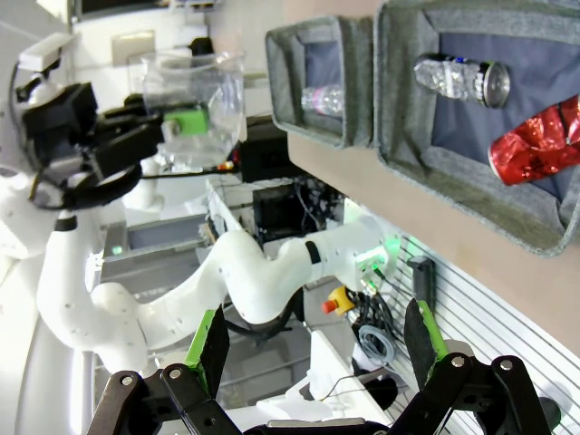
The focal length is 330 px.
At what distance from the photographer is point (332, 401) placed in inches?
37.04

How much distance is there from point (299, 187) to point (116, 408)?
2.879 meters

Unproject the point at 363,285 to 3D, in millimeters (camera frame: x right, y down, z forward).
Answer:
(189, 154, 830)

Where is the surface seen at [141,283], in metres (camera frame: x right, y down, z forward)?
(-1.919, 0.756, 3.994)

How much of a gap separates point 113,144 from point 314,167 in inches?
22.63

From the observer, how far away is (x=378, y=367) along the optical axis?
923 mm

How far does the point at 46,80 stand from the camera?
9.20 inches

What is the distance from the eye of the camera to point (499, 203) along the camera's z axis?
328 mm

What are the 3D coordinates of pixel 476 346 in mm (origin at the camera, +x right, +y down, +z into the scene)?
(379, 248, 572)

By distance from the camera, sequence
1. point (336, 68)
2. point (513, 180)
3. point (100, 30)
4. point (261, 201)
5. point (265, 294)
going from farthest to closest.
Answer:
1. point (100, 30)
2. point (261, 201)
3. point (265, 294)
4. point (336, 68)
5. point (513, 180)

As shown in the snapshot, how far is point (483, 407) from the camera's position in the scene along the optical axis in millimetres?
93

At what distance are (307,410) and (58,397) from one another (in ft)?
7.875

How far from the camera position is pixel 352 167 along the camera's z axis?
0.630 meters

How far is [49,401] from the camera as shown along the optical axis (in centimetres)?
180.7

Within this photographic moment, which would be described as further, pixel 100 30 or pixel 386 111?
pixel 100 30

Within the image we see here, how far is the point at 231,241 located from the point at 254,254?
2.44 inches

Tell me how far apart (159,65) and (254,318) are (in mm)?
516

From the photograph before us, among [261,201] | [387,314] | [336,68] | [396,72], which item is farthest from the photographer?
[261,201]

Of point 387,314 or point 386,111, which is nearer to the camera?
point 386,111

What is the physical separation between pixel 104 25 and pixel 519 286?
4953mm

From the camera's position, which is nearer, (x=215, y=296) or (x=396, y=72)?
(x=396, y=72)

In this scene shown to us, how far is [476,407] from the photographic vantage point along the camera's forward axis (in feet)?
0.307

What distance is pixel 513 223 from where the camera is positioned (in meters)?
0.286
